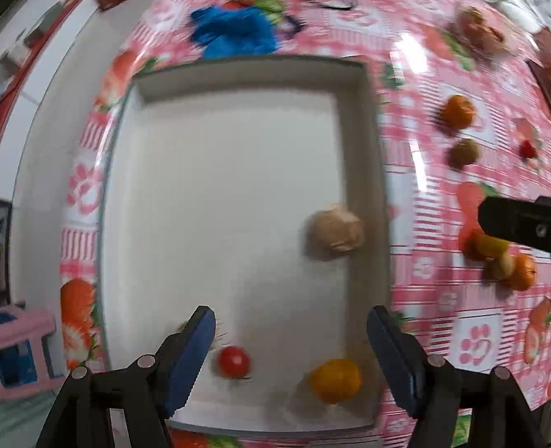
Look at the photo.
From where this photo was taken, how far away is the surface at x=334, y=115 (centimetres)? 19.7 cm
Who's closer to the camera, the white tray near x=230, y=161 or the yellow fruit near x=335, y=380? the yellow fruit
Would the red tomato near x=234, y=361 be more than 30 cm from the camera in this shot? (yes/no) no
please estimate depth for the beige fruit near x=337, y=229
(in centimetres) 16.5 cm
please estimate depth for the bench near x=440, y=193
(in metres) 0.185 m
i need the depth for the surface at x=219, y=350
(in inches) 6.7 in
